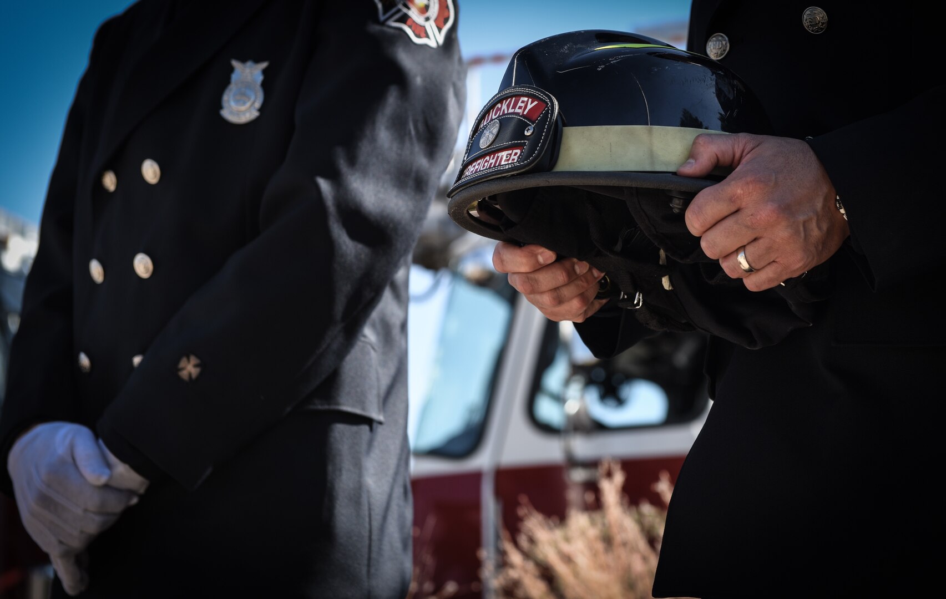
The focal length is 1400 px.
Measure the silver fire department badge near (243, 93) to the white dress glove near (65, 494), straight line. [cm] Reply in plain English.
The distance separating the silver fire department badge near (243, 93) and the white dress glove near (65, 494) is roughly 48cm.
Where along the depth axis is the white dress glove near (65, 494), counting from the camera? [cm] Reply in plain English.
Along the camera's viewing axis, the white dress glove near (65, 494) is 141cm out.
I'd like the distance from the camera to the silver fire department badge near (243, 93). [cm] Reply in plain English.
The range from the camera to the silver fire department badge near (243, 93) is 157cm.
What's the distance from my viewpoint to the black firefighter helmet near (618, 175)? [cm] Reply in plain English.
The range from the camera to the black firefighter helmet near (618, 175) is 121cm.
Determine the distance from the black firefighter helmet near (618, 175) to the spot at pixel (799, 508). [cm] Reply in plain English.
The distance separating the black firefighter helmet near (618, 175) and the spot at pixel (799, 508) is roughly 33cm.
